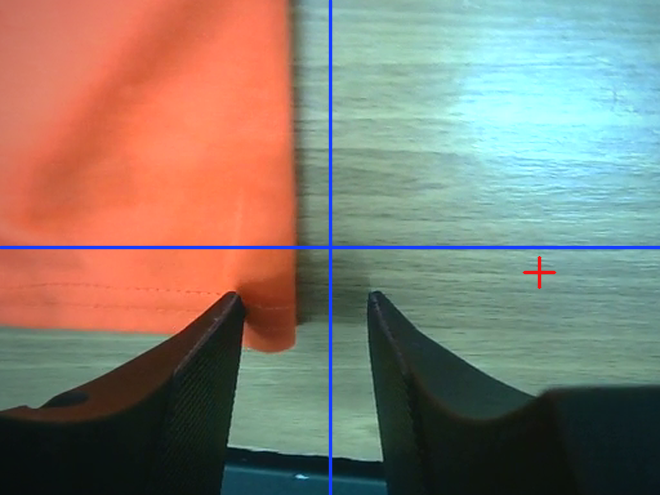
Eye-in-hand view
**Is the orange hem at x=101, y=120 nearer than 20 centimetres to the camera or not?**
Yes

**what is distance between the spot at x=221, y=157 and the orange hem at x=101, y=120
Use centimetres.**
3.1 centimetres

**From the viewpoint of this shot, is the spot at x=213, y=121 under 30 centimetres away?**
Yes

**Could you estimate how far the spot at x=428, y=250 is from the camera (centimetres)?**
14.5 centimetres

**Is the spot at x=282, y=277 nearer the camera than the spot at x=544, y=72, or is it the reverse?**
The spot at x=544, y=72

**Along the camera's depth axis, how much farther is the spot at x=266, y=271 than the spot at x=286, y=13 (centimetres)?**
3.1 centimetres

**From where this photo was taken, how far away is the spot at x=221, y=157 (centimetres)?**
13.2 centimetres

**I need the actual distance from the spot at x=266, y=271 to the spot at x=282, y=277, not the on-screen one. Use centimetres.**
0.5 centimetres

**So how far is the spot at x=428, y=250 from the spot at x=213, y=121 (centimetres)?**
6.9 centimetres

